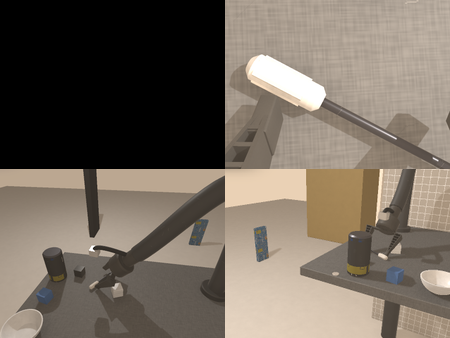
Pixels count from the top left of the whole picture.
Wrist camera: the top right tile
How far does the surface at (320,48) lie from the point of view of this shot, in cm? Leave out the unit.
13.4

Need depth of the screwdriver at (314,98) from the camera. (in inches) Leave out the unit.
4.6

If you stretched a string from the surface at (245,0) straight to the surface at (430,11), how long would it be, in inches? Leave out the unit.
4.1

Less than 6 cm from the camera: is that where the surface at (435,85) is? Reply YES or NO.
NO

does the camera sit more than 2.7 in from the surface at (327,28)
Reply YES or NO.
YES

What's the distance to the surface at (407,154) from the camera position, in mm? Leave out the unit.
135

